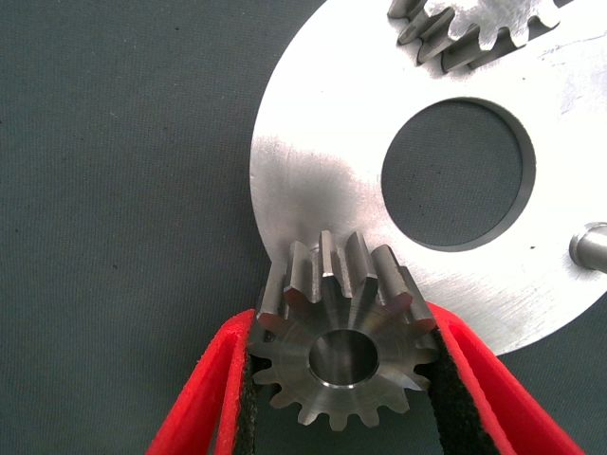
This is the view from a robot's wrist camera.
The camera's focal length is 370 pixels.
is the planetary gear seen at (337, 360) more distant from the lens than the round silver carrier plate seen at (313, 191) No
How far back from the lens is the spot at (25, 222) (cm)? The spot at (25, 222) sits about 13.3 centimetres away.
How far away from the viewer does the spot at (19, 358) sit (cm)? 14.6 centimetres.
